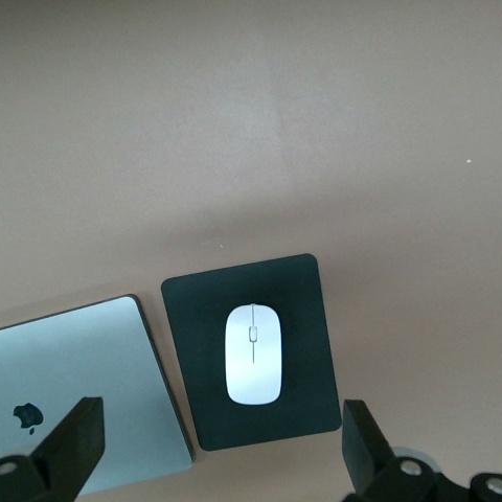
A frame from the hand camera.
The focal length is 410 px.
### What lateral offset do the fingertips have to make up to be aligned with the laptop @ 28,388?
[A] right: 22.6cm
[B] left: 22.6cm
B

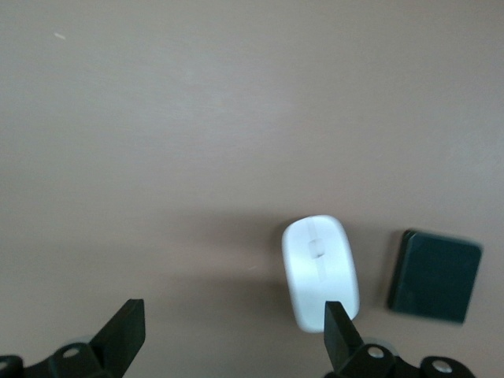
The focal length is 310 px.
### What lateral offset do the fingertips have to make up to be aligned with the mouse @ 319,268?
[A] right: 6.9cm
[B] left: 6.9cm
A

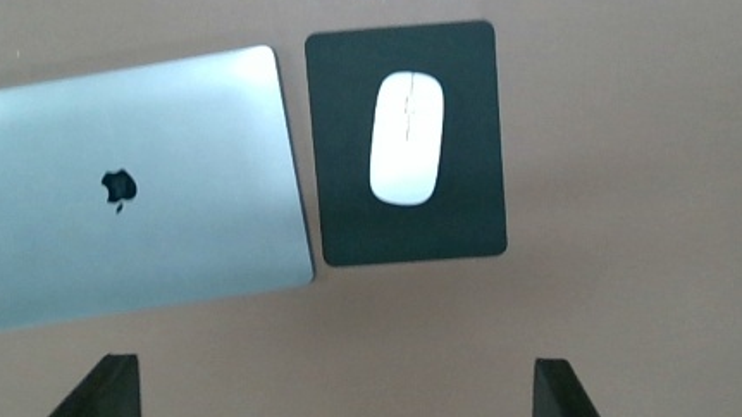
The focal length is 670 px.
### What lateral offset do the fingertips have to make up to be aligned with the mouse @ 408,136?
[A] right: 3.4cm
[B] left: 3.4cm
A

